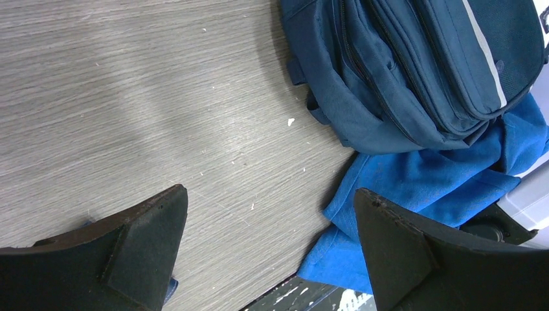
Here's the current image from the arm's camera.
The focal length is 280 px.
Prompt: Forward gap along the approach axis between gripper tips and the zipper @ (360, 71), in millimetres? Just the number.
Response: 147

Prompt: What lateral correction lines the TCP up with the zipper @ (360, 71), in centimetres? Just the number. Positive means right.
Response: 8.4

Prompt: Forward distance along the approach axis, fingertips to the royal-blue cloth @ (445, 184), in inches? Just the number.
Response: 4.6

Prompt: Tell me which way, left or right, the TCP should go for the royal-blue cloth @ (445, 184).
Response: right

